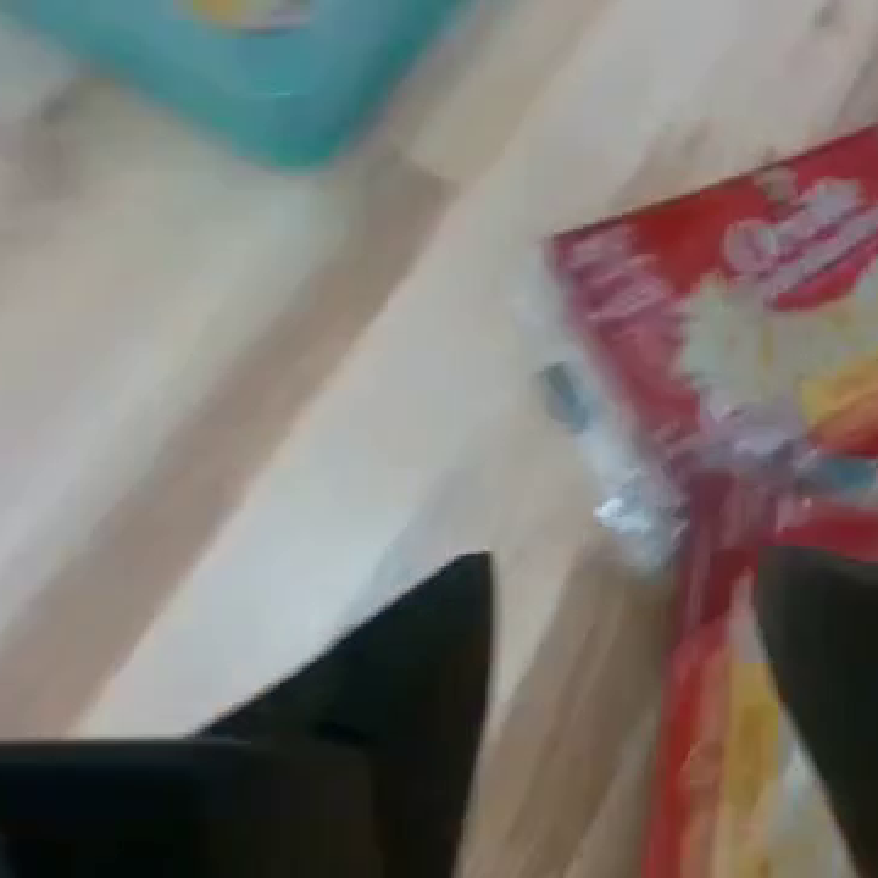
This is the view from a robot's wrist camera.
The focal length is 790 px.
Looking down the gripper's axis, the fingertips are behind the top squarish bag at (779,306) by 15.7 centimeters.
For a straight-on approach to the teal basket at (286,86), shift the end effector 8.5 centimeters to the left and 7.5 centimeters up.
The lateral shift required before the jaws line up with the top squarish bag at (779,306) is 6.3 centimeters to the right.
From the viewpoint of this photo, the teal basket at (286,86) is 22.2 centimeters away.
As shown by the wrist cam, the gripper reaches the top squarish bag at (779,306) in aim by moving up.
